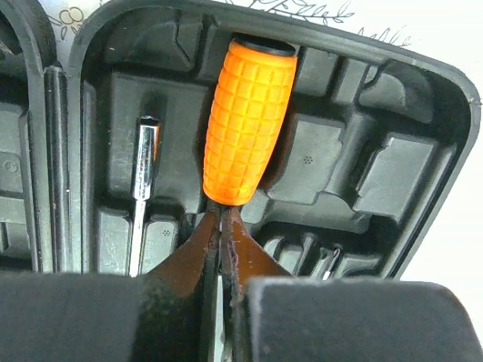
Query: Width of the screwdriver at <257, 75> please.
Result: 2.1 centimeters
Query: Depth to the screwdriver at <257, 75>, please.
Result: 9.6 centimeters
